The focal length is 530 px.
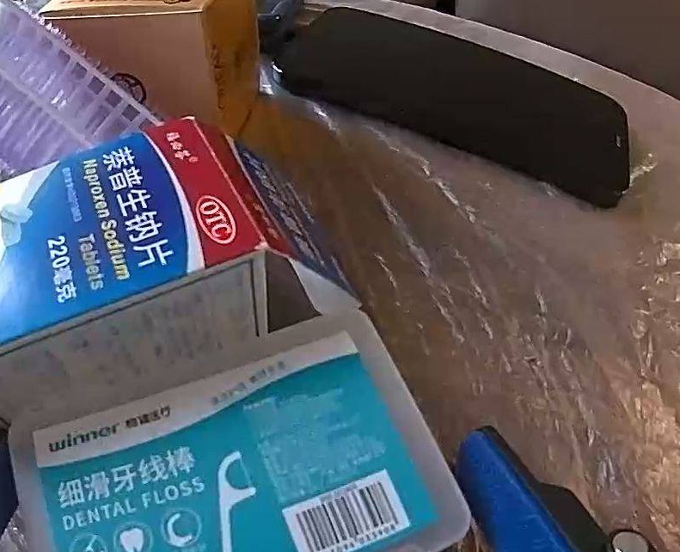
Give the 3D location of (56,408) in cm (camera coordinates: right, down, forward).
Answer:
(-5.5, 2.6, 9.0)

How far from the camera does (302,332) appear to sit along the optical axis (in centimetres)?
10.5

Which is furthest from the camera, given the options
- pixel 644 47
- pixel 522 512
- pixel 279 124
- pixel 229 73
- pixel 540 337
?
pixel 644 47

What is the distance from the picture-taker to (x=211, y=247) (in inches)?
3.64

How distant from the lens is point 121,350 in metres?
0.094

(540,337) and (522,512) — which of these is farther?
(540,337)

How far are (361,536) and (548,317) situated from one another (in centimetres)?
8.4

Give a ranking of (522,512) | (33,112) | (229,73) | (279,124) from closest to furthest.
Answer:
(522,512)
(33,112)
(229,73)
(279,124)

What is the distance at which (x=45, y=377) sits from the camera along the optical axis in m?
0.089

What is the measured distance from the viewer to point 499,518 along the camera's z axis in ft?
0.299

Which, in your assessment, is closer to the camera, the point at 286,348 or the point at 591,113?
the point at 286,348

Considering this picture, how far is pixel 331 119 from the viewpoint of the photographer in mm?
183

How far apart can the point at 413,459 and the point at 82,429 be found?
0.062 metres

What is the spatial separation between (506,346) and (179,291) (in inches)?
3.35

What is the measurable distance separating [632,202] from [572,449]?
0.332ft

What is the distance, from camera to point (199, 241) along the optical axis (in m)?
0.093

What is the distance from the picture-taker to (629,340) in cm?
13.7

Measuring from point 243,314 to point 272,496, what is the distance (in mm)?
36

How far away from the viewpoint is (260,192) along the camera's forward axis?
11.0cm

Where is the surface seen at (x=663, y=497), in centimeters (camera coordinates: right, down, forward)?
(8.6, 5.4, 11.0)

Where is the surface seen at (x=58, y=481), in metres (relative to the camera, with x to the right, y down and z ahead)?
(-0.050, 0.038, 0.082)

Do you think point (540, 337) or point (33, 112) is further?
point (540, 337)

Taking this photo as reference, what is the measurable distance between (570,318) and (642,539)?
7.6cm
